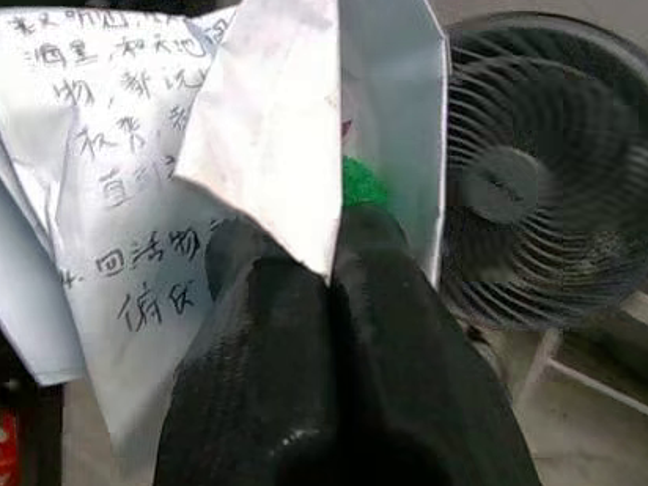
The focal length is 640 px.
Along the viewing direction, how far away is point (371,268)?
7.3 cm or so.

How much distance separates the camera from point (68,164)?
It's roughly 9.6 cm from the lens.

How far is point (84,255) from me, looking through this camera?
Somewhere near 9.5 cm.

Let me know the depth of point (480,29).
It's 49.4 cm away.

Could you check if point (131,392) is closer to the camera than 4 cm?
No

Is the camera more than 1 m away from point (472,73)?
No

